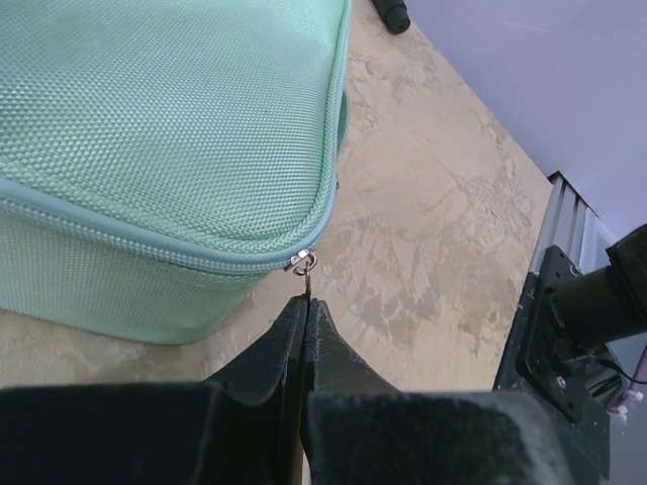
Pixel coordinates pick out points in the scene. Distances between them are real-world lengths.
Operator: If I drew a straight line from pixel 423,302 to pixel 192,285, how long would it be? Tell me briefly.
Robot: It's about 0.202 meters.
Operator: distance from camera to pixel 120,223? Tell me briefly.
Robot: Depth: 0.103 meters.
Operator: Where along the depth axis is pixel 423,302, counting from the camera? Tell me briefly.
Robot: The depth is 0.297 meters.
